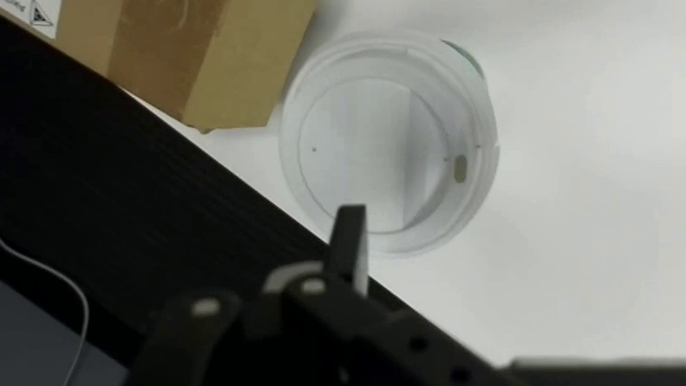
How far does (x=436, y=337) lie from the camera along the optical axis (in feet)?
0.305

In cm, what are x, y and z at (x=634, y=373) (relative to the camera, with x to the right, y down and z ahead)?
(4.6, 2.8, 9.1)

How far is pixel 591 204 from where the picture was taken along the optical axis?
33.2 centimetres

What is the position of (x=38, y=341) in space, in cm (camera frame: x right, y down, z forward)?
(-67.8, 33.0, 147.2)

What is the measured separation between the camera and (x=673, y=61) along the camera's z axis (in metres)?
0.290

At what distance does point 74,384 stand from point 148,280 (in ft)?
0.856

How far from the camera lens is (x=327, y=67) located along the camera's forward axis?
8.95 inches

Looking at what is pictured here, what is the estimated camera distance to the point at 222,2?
293mm

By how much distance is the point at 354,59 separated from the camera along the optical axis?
0.225 meters

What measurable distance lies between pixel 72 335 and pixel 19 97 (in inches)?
22.04

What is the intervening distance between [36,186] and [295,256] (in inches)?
25.01

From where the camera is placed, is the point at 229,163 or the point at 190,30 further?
the point at 229,163

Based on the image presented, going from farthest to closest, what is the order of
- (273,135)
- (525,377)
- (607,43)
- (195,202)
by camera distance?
(195,202) > (273,135) > (607,43) > (525,377)

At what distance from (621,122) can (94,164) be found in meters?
1.324

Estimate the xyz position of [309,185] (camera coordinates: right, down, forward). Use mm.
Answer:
(-13, -3, 246)

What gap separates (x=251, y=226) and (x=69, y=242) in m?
0.474

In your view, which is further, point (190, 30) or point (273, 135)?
point (273, 135)

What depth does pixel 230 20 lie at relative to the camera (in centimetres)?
29.8

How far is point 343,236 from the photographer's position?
0.139m

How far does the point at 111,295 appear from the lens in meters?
1.562

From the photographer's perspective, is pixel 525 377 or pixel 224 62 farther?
pixel 224 62

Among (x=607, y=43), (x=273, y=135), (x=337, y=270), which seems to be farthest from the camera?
(x=273, y=135)

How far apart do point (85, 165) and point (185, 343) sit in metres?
1.446
